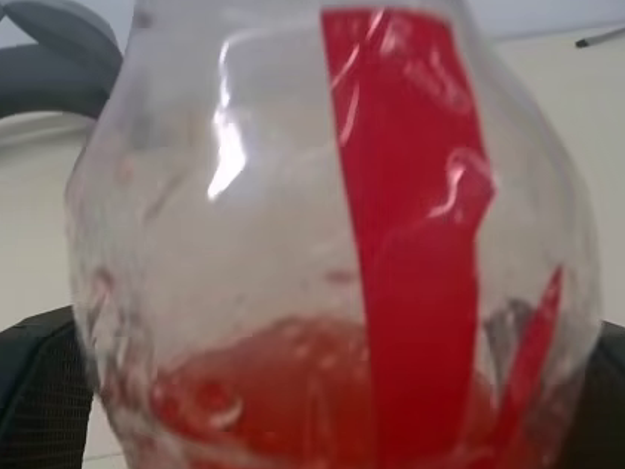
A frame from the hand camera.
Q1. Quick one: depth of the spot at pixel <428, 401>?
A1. around 2.9in

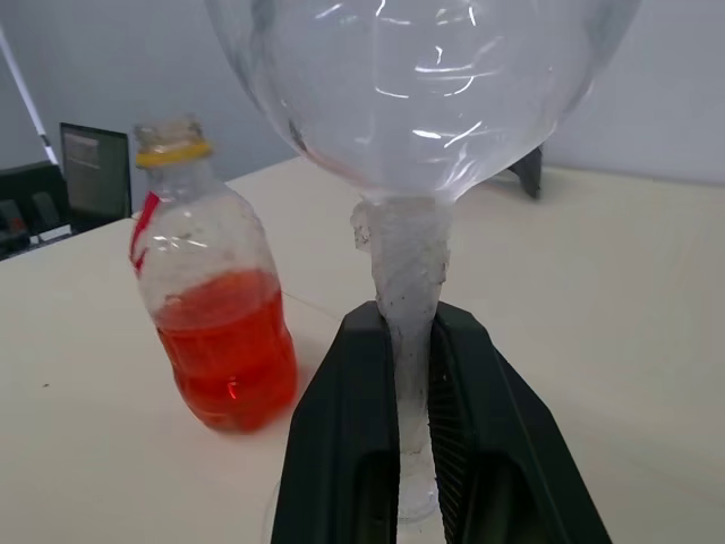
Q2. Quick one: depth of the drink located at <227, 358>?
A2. around 8.4in

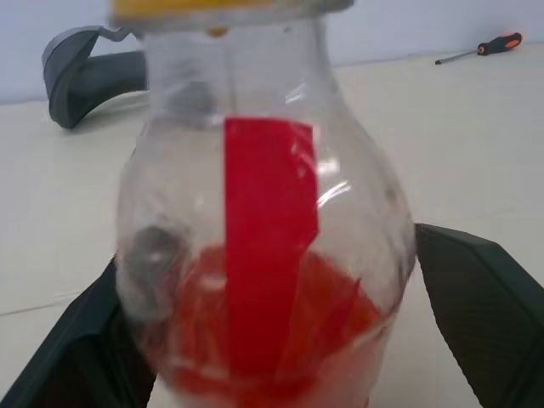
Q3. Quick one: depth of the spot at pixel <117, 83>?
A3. around 13.5in

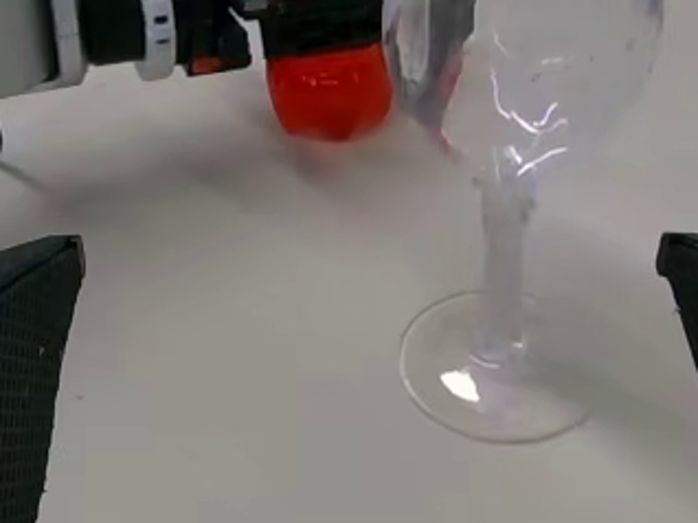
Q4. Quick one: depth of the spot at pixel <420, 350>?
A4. around 11.8in

